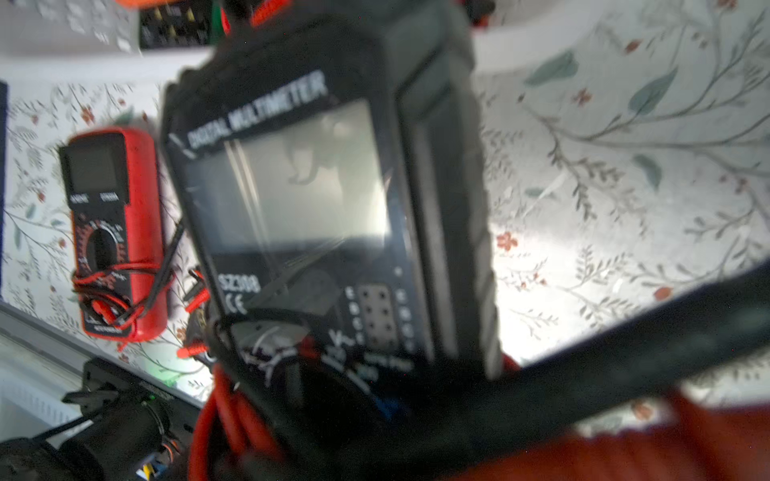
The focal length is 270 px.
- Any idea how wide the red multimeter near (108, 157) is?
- I'd put it at 8.0 centimetres.
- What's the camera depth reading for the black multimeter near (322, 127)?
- Around 4.8 centimetres.
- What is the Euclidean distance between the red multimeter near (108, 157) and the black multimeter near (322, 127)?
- My estimate is 30.6 centimetres.
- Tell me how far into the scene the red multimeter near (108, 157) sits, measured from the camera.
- Approximately 24.4 centimetres.
